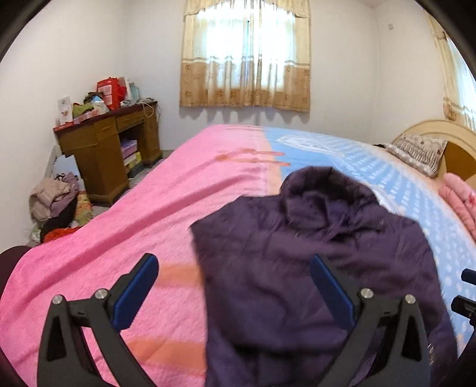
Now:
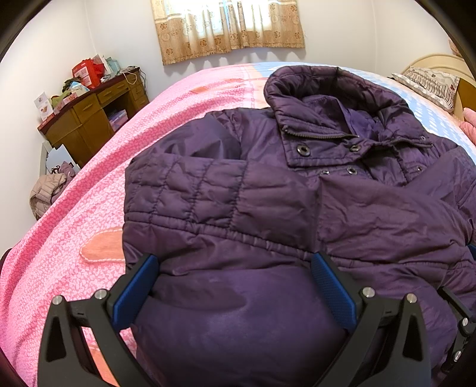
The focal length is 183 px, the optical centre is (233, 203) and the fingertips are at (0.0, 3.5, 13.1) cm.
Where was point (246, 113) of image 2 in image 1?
[266, 203]
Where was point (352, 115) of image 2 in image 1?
[332, 208]
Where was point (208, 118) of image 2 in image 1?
[240, 202]
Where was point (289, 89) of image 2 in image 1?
[296, 190]
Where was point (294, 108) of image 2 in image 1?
[297, 208]
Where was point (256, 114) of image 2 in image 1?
[272, 204]
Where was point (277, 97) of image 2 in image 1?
[288, 198]
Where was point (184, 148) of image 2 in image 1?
[230, 224]
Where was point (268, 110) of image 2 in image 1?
[278, 200]
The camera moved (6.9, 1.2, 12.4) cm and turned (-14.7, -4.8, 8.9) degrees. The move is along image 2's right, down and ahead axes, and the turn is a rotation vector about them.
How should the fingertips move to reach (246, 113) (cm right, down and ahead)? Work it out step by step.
Same point in image 1: (266, 203)
Lens distortion: too large to triangulate
Depth by eye ≈ 21.9 cm
Right of the camera ≈ 1.8 cm
Down from the camera ≈ -11.7 cm
Offset = (right, down, depth) - fingertips = (1.8, -11.7, 21.9) - (0.0, 3.5, 13.1) = (1.8, -15.2, 8.8) cm
Would the fingertips close on that exact spot? no
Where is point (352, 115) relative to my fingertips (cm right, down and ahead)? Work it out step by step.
Same point in image 1: (332, 208)
Lens distortion: too large to triangulate
Depth by eye ≈ 20.0 cm
Right of the camera ≈ 17.1 cm
Down from the camera ≈ -12.6 cm
Offset = (right, down, depth) - fingertips = (17.1, -12.6, 20.0) - (0.0, 3.5, 13.1) = (17.1, -16.1, 6.9) cm
Would the fingertips close on that exact spot? no
